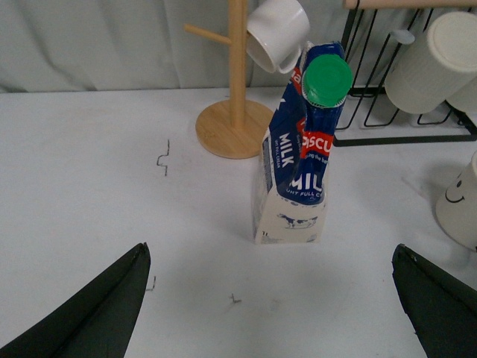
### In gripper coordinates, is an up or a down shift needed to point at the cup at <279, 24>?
Up.

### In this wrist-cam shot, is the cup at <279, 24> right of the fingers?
Yes.

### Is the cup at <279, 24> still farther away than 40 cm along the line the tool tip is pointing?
No.

